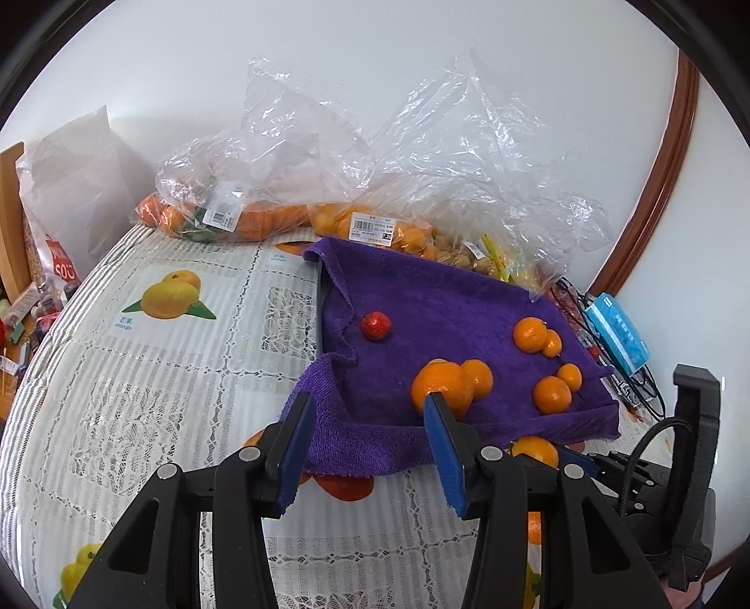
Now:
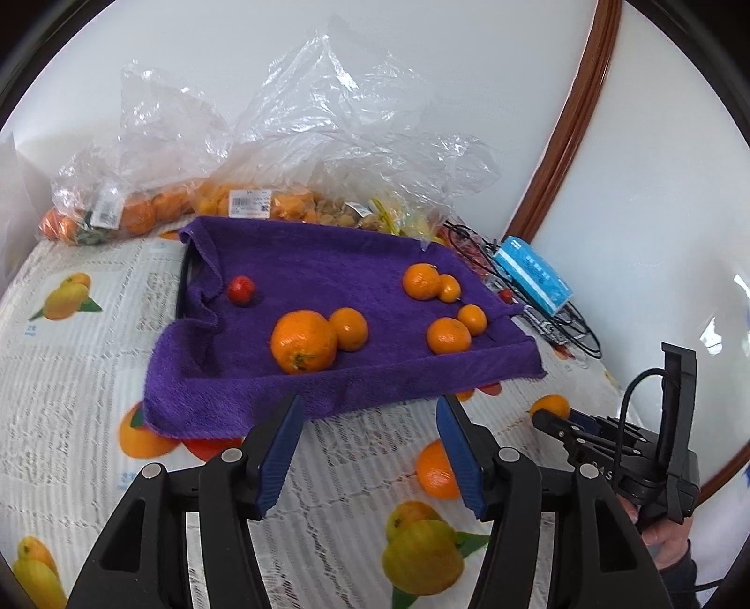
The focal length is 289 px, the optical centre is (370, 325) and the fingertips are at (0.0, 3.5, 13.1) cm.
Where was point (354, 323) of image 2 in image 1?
[483, 376]
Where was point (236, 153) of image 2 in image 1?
[373, 181]
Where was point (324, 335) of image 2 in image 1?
[465, 388]
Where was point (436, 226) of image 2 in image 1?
[549, 281]
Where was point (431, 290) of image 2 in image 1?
[539, 345]
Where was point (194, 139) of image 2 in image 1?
[331, 157]
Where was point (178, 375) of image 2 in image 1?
[334, 418]
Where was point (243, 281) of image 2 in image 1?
[381, 318]
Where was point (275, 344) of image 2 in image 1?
[418, 390]
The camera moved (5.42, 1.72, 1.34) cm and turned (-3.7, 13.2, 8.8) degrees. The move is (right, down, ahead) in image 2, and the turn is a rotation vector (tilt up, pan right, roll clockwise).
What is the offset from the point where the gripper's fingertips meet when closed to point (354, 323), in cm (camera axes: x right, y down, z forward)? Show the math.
Same point in image 1: (483, 376)
Lens distortion: too large to triangulate
Depth by eye ≈ 21.7 cm
Right of the camera = (x - centre x) · depth / focal length = (354 - 370) · 21.7 / 289 = -1.2 cm
Down from the camera = (y - centre y) · depth / focal length = (323 - 325) · 21.7 / 289 = -0.2 cm
Offset = (right, down, depth) - fingertips = (-1.2, -0.2, 21.7) - (0.0, 3.5, 13.1) = (-1.2, -3.7, 8.6) cm
Between the fingers? no
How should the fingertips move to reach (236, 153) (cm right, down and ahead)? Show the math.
Same point in image 1: (373, 181)
Lens distortion: too large to triangulate
Depth by eye ≈ 21.4 cm
Right of the camera ≈ -12.6 cm
Down from the camera ≈ -16.1 cm
Offset = (right, down, depth) - fingertips = (-12.6, -16.1, 21.4) - (0.0, 3.5, 13.1) = (-12.6, -19.6, 8.3) cm
Between the fingers? no
